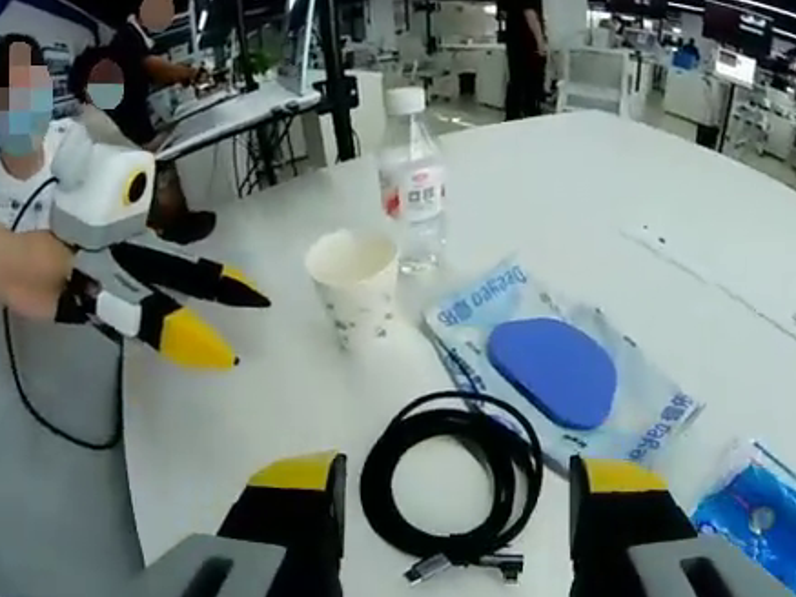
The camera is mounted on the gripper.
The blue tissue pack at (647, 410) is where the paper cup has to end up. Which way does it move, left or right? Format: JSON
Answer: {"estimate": "right"}
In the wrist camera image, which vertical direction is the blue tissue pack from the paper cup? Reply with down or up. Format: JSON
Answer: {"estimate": "down"}
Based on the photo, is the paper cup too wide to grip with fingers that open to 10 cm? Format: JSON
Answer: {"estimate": false}
